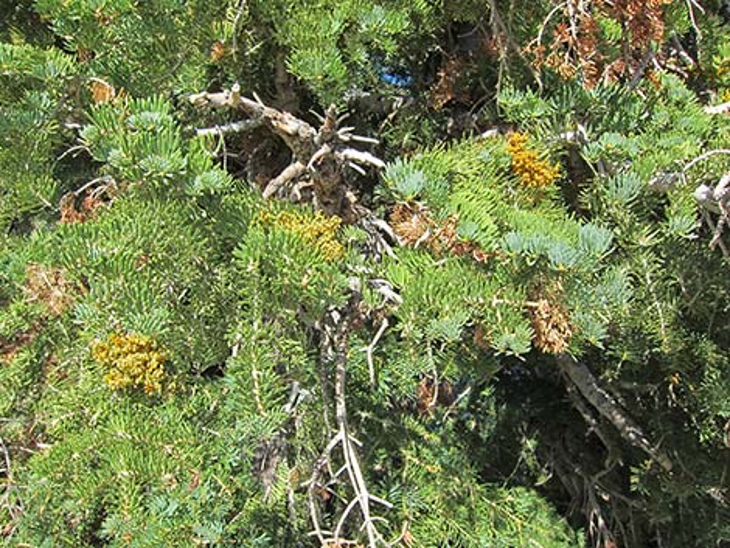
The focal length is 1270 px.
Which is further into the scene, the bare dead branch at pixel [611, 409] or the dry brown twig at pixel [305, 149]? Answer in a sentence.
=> Of the bare dead branch at pixel [611, 409] and the dry brown twig at pixel [305, 149], the more distant from the viewpoint is the bare dead branch.
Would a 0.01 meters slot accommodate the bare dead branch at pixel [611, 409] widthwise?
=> nope
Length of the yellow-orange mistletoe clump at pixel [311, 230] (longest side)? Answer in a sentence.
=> The longest side of the yellow-orange mistletoe clump at pixel [311, 230] is approximately 0.08 meters.
